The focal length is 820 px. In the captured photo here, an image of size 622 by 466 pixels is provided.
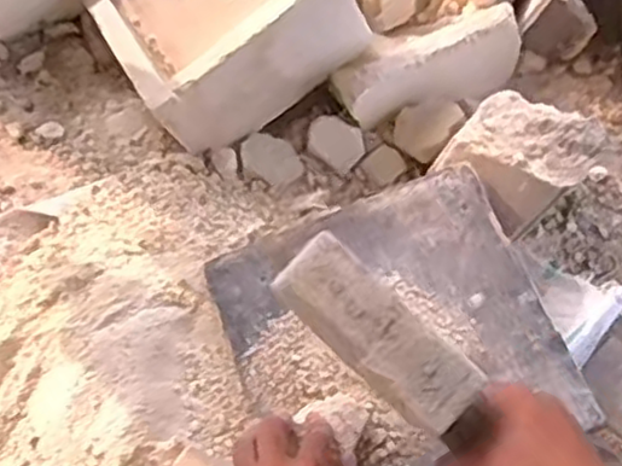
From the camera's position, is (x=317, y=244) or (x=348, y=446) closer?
(x=317, y=244)

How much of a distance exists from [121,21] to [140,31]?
27 mm

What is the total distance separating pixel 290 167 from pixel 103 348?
0.800 feet

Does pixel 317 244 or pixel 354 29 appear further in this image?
pixel 354 29

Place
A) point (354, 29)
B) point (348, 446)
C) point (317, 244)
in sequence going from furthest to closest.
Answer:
point (354, 29)
point (348, 446)
point (317, 244)

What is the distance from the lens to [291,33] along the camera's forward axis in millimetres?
720

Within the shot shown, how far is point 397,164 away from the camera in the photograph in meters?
0.769

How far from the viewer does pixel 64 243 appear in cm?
72.0

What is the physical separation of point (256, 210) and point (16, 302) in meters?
0.219

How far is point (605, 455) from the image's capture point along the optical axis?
2.164 ft

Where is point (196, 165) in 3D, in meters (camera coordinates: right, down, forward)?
(-0.104, -0.059, 0.763)

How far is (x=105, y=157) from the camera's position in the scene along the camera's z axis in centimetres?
79.1

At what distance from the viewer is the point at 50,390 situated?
0.647m

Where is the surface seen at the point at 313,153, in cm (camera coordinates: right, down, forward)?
(0.3, -7.2, 77.8)

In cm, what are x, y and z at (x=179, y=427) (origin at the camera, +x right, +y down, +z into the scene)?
(-10.3, 15.3, 63.5)

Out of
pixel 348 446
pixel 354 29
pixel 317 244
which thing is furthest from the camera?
pixel 354 29

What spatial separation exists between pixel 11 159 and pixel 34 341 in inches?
8.27

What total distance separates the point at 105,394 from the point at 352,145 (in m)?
0.316

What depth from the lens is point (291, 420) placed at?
0.607 meters

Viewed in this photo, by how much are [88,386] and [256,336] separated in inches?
5.30

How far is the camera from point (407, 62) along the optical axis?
73.7 centimetres

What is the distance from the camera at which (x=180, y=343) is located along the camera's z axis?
2.179 ft
